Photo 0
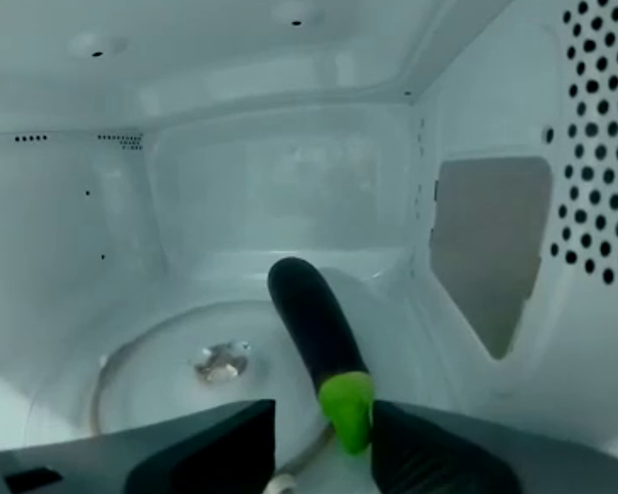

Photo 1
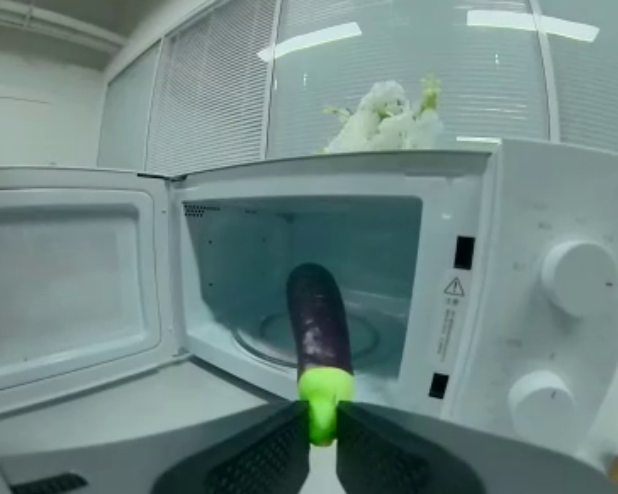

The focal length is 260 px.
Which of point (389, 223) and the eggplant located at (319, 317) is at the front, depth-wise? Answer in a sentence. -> The eggplant located at (319, 317) is closer to the camera.
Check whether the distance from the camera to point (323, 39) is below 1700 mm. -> Yes
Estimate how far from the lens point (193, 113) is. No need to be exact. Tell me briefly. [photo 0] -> Close to 221 mm.
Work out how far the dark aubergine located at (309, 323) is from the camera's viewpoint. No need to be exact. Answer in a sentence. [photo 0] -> It's roughly 135 mm from the lens.
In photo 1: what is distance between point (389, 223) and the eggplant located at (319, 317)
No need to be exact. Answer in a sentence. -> The distance is about 338 mm.
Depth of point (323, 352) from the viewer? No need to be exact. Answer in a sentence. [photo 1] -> It's 126 mm away.
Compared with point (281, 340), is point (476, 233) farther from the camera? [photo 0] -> No
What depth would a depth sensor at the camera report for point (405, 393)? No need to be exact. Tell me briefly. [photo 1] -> Estimated at 177 mm.
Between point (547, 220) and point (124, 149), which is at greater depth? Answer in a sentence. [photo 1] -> The more distant is point (124, 149).
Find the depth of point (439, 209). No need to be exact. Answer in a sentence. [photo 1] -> I'd estimate 164 mm.
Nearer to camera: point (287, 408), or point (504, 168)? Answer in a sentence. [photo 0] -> The nearer one is point (504, 168).
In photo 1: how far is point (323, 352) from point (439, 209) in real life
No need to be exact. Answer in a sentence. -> The distance is about 121 mm.
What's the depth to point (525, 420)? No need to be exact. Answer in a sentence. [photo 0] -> The camera is 52 mm from point (525, 420).
